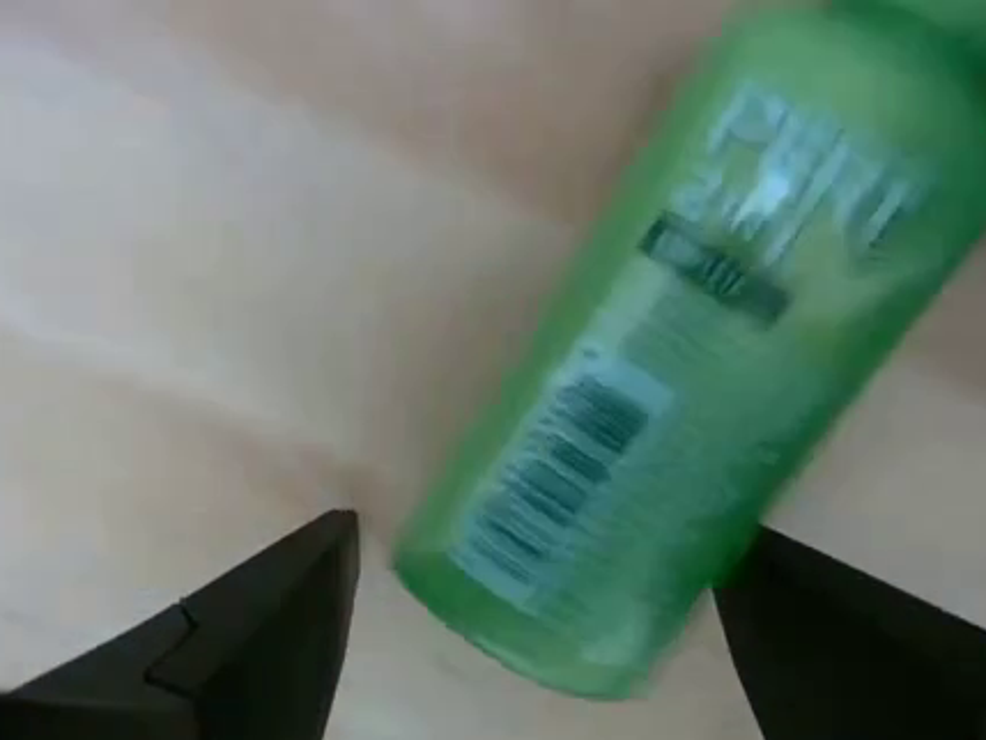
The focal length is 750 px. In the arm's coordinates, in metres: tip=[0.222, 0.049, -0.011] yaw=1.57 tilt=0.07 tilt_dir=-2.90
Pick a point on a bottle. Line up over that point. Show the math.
Bottle: pixel (718, 345)
Going straight down, the gripper lands at: (535, 543)
Offset right in the image ≈ 0.016 m
Offset up in the image ≈ 0.035 m
Image right, in the arm's axes = (cos(yaw), sin(yaw)) = (cos(1.57), sin(1.57)) = (0.001, 1.000)
Image up, in the arm's axes = (-sin(yaw), cos(yaw)) = (-1.000, 0.001)
Move = offset right · image right + offset up · image up = 0.016 · (0.001, 1.000) + 0.035 · (-1.000, 0.001) = (-0.035, 0.016) m
New position = tip + move = (0.222, 0.049) + (-0.035, 0.016) = (0.187, 0.065) m
Length of the move = √((-0.035)² + 0.016²) = 0.038 m
Lined up already (within 0.02 m)? 0.038 ≥ 0.02, so no
